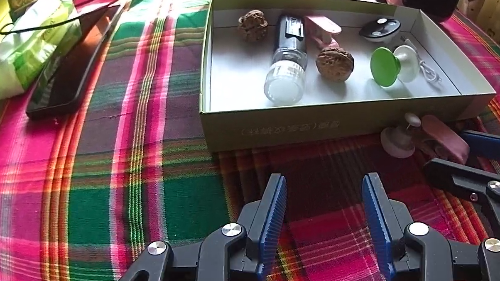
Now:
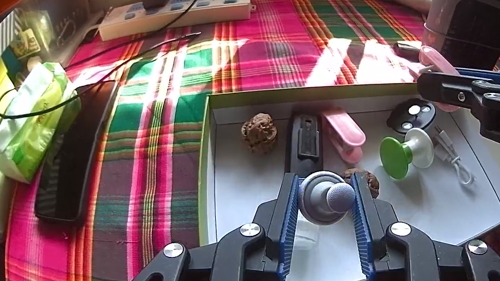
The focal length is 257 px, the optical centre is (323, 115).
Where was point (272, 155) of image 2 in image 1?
[262, 43]
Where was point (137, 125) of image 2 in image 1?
[140, 33]
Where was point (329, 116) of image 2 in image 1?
[311, 17]
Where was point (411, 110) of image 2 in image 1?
[379, 21]
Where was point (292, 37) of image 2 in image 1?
out of view
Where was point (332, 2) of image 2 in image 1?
out of view
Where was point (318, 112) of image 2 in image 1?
[302, 15]
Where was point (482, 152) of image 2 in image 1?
[445, 61]
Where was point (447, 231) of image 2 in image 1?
hidden
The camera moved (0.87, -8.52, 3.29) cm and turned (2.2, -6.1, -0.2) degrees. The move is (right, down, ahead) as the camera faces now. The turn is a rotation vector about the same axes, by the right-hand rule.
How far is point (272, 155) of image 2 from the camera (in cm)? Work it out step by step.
Match in image 1: (262, 43)
Lens distortion: small
With the camera's turn undone = (262, 43) rotated by (-2.2, 6.1, 0.2) degrees = (291, 55)
Shift in y = 55 - 155 = -100 px
Pixels from centre = 55 - 115 = -60 px
Depth = (focal length * move down - pixels from centre * move ahead) / shift = (257 * (-8.52) - (-60) * 3.29) / (-100) = (-2189.64 - (-197.4)) / (-100) = -1992.24 / (-100) = 19.9 cm
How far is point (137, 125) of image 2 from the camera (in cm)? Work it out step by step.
Match in image 1: (140, 33)
Lens distortion: too large to triangulate
Depth by eye ~ 19.1 cm
